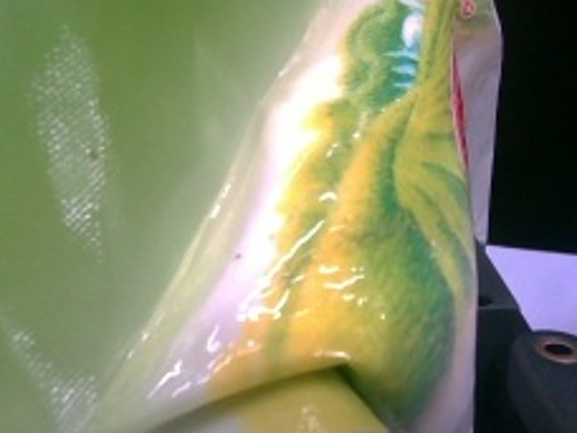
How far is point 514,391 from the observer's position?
0.067 meters

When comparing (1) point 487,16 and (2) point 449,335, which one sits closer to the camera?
(2) point 449,335

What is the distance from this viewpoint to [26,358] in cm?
6.9

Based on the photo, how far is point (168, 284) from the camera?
6.9 cm

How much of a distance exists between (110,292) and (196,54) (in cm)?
3.3

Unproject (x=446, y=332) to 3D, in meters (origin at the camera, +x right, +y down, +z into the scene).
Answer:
(0.019, 0.014, 0.064)

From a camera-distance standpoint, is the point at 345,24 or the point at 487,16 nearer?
the point at 345,24

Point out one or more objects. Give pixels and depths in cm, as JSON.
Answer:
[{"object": "green bag", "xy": [112, 231], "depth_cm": 7.2}]

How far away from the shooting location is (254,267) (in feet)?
0.206

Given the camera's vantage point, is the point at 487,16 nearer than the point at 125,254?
No

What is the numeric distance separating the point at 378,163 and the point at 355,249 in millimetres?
11

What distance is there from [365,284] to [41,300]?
0.041m

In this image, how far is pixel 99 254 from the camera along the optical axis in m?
0.071

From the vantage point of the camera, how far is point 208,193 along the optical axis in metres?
0.072

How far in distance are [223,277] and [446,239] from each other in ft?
0.088

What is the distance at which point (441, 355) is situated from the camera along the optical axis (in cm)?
6.4

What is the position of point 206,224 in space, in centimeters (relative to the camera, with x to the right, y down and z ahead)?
(-1.0, 0.1, 7.0)

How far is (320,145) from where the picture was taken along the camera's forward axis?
0.066 meters
